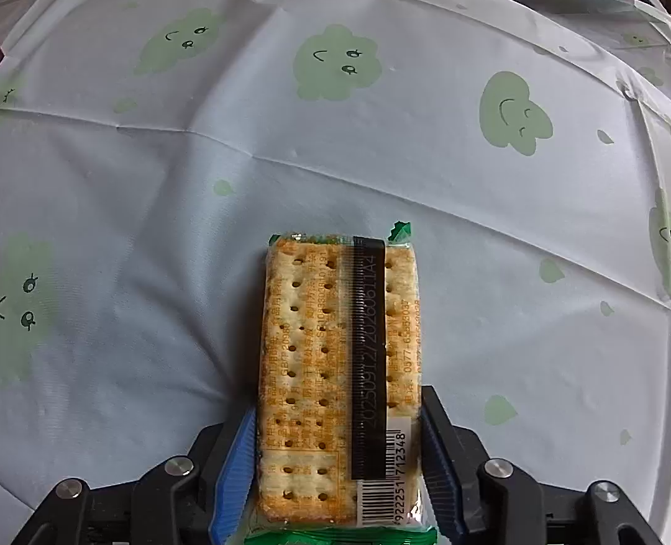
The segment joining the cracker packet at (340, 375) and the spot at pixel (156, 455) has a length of 0.068 m.
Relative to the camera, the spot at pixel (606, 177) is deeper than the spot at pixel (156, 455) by 0.065 m.
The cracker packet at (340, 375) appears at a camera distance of 0.104 m.
